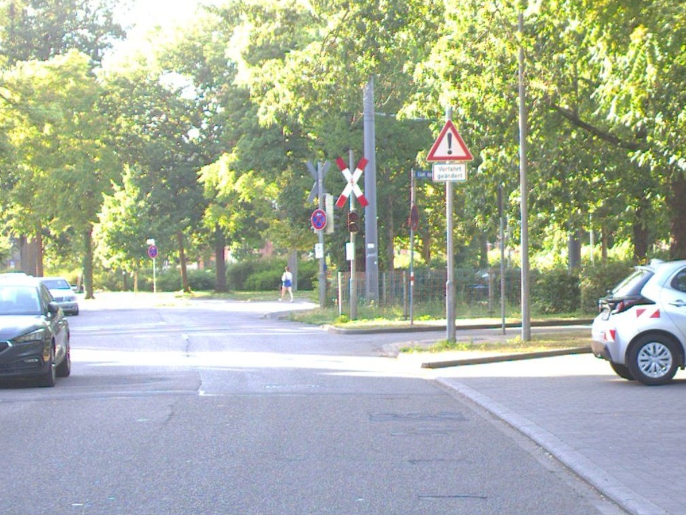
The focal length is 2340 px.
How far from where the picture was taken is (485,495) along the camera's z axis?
16163mm

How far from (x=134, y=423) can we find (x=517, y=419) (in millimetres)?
3920

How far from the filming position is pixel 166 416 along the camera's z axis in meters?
24.3

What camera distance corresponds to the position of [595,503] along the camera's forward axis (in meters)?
15.6

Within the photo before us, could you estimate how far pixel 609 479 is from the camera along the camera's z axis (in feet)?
55.7

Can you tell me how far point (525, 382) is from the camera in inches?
1176

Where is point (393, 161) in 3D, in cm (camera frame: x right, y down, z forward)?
(149, -281, 6923)

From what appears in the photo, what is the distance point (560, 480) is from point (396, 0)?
90.4 ft

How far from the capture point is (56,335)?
31.1 meters

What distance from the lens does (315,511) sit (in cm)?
1502

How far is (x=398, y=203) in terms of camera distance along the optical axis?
71768 mm

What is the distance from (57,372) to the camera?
102 feet

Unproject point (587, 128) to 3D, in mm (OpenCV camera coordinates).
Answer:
(5832, -3047, 55694)

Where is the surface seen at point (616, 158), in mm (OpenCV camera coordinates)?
(6665, -2384, 56894)
